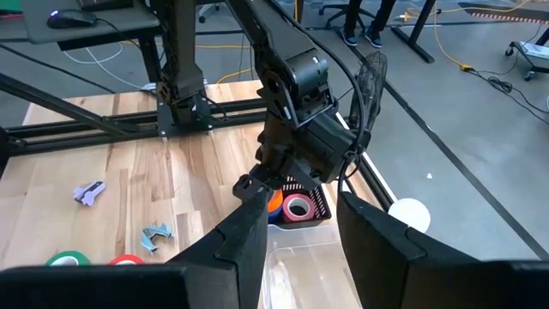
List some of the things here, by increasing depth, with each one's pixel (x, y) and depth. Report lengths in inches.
1. white round disc: [412, 212]; 16.1 in
2. clear plastic container: [306, 268]; 19.2 in
3. purple plastic clamp: [86, 196]; 20.3 in
4. red tape roll: [295, 207]; 21.5 in
5. black computer mouse: [59, 19]; 31.7 in

